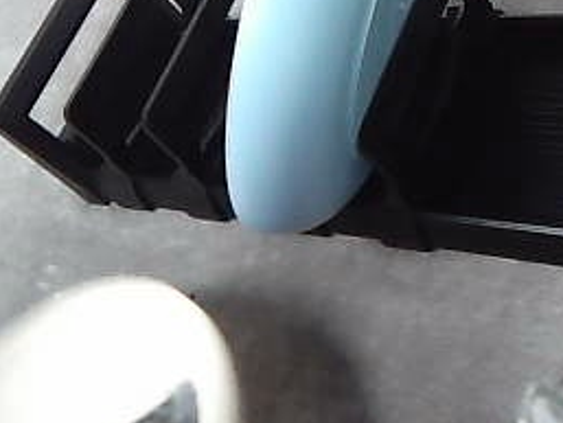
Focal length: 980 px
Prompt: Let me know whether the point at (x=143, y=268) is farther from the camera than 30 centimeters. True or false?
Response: True

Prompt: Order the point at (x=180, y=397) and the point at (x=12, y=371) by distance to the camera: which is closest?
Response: The point at (x=180, y=397) is closest.

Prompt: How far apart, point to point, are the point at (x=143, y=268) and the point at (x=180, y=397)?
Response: Just about 37.5 centimeters.

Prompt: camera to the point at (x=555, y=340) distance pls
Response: I'd say 36.4 centimeters.

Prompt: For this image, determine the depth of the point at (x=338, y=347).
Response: Maybe 41.4 centimeters.

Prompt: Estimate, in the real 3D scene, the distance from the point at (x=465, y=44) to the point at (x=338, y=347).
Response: About 14.2 centimeters apart.

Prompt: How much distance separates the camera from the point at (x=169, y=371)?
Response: Its depth is about 43.5 centimeters.

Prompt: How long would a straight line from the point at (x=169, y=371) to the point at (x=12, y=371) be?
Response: Looks like 8.6 centimeters.

